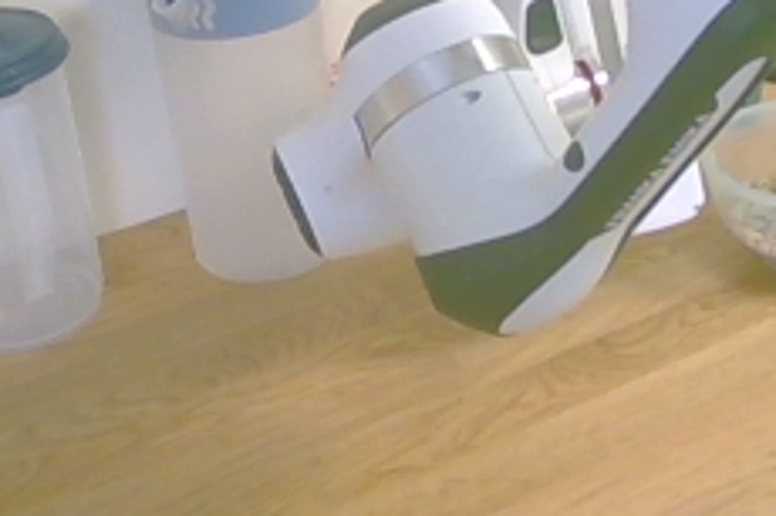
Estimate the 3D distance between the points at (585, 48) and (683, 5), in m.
0.261
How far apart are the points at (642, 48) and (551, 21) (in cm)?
21.9
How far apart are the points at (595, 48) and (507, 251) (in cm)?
21.1
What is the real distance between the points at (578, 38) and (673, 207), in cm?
14.0
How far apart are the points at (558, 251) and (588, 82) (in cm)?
19.6
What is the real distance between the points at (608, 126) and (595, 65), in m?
0.232
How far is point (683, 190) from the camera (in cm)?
84.7
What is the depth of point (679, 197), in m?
0.847
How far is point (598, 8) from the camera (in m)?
0.799
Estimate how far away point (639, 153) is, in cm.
56.8
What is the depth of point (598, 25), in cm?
80.1
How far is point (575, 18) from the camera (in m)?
0.778
